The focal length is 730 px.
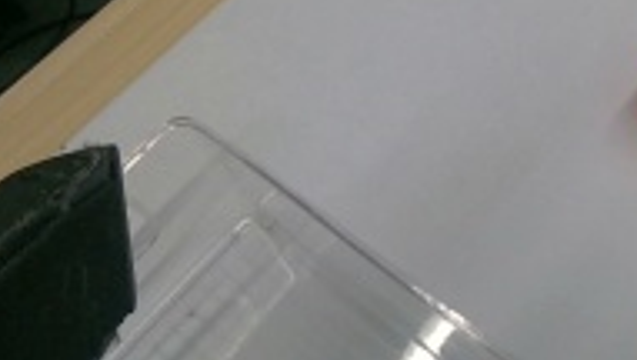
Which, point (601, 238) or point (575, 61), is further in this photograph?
point (575, 61)

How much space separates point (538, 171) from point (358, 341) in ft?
0.347

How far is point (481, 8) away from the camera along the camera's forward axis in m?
0.367

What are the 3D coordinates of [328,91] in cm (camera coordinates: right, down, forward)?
(0.6, -4.6, 37.3)

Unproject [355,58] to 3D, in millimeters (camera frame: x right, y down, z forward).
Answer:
(20, -64, 378)

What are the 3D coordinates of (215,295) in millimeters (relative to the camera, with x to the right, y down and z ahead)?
(-44, 50, 335)

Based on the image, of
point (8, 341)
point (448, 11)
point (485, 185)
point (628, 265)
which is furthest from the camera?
point (448, 11)

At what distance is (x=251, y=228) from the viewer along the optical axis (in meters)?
0.346

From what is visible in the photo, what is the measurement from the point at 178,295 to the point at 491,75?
17.8cm

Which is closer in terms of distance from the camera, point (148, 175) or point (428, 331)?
point (428, 331)

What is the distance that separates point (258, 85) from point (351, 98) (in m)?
0.056

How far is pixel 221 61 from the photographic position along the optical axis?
16.17 inches

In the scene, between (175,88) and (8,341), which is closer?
(8,341)

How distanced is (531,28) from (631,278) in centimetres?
13.9

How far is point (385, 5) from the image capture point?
15.38 inches

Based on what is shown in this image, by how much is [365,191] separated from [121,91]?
168 millimetres

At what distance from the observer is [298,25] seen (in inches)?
15.95

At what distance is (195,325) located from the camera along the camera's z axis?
13.03 inches

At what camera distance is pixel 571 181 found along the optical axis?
0.302m

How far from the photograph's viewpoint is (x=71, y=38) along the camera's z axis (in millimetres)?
501

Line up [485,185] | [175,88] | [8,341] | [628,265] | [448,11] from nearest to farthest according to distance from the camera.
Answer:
[8,341]
[628,265]
[485,185]
[448,11]
[175,88]

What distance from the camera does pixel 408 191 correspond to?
328 mm
